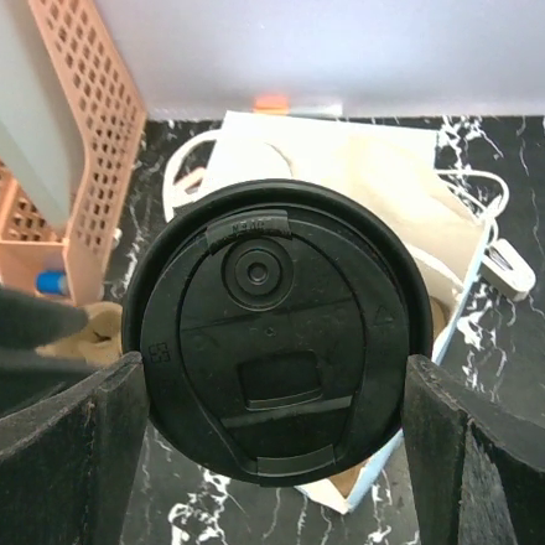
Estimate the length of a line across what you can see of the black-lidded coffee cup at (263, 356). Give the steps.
Real size ≈ 8.1 cm
Opposite edges: (219, 472), (329, 190)
Apparent size = sqrt((329 - 219)^2 + (472 - 190)^2) = 303 px
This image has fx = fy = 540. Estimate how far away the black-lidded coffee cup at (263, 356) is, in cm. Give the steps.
Distance from the camera = focal length * real size / apparent size = 540 * 8.1 / 303 = 14.4 cm
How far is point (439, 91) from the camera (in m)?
0.668
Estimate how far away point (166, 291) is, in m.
0.138
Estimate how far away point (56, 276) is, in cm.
62.0
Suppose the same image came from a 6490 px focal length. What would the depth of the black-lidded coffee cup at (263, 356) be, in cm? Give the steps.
Distance from the camera = focal length * real size / apparent size = 6490 * 8.1 / 303 = 173.5 cm
